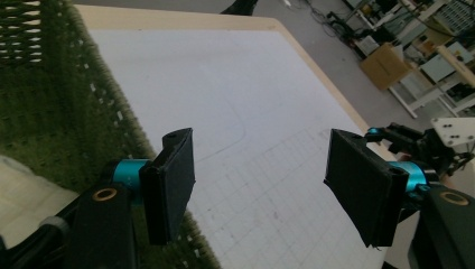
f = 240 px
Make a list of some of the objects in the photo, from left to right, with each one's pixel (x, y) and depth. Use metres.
white cloth: [27, 198]; 0.186 m
green woven basket: [64, 116]; 0.242 m
cardboard box: [383, 67]; 2.825 m

